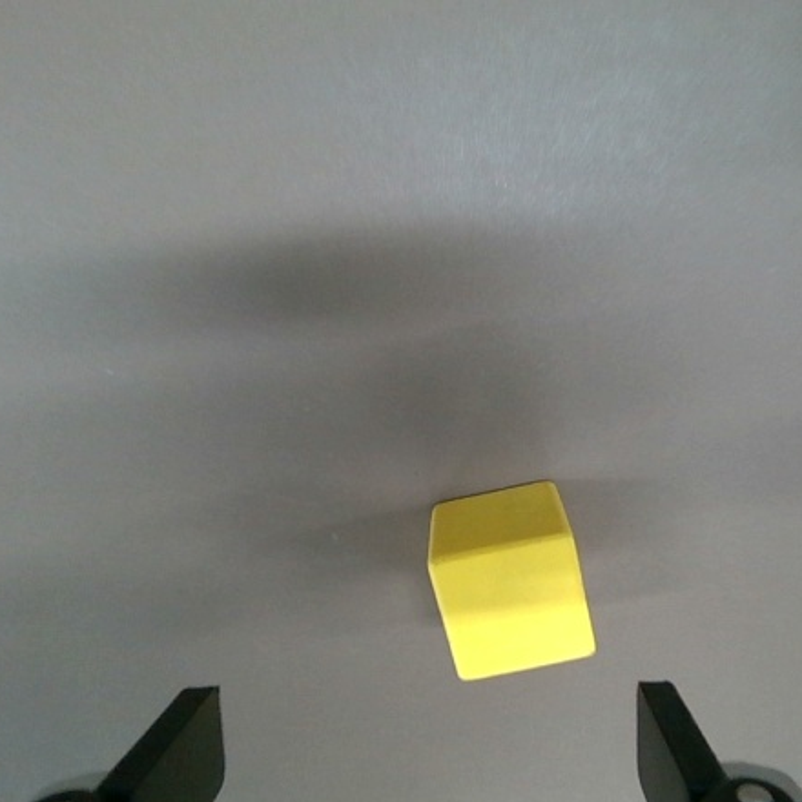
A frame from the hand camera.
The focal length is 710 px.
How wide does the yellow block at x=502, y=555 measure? Roughly 4.8 centimetres
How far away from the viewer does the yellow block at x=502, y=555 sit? Roughly 23.1 centimetres
